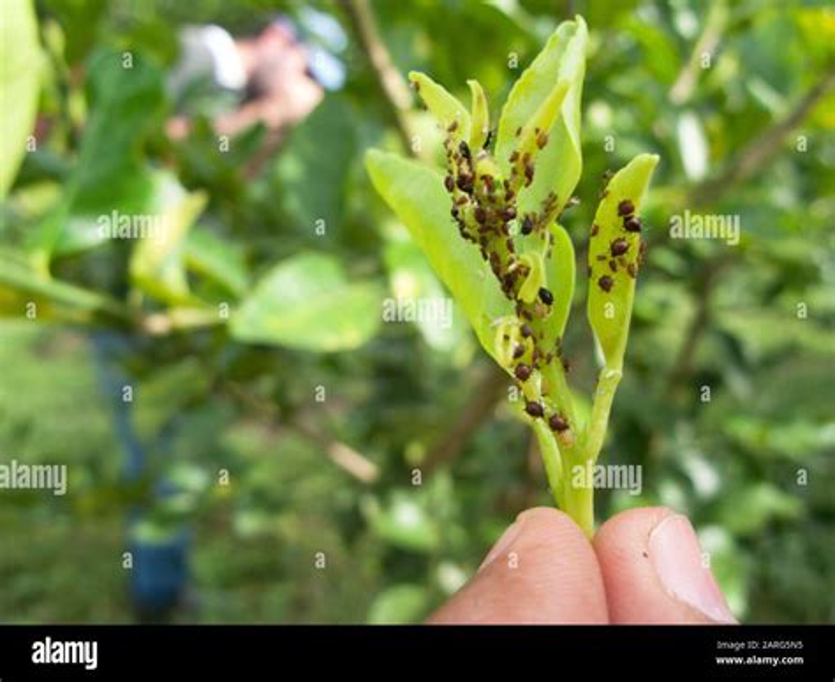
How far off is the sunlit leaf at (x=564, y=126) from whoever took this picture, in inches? Estimated at 7.0 in.
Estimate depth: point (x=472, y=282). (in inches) Estimated at 7.2 in.
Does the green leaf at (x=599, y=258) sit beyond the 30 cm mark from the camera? no
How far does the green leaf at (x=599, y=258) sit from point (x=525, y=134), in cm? About 1.6 cm, straight-line.
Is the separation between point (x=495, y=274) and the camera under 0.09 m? no
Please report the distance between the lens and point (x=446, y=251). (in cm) I'd say 18.4 cm.
